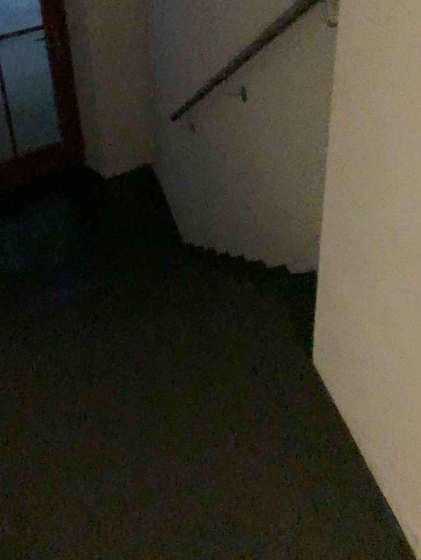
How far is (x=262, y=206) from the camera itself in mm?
2984

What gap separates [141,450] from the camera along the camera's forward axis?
172cm

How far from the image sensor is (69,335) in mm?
2048

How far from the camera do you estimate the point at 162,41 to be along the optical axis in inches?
164

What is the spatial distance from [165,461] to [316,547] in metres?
0.37

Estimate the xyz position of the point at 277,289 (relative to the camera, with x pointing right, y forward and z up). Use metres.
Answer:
(0.22, 2.50, -0.03)

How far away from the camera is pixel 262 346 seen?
6.52 ft

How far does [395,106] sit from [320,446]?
813 millimetres

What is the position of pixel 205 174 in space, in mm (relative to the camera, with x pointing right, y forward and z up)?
(-25, 3753, 521)

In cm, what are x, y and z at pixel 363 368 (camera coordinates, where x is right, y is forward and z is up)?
(31, 159, -18)

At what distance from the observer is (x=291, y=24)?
2.29 meters

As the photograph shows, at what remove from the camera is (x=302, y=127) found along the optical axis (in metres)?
2.39

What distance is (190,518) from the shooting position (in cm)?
158

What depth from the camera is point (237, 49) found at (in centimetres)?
288
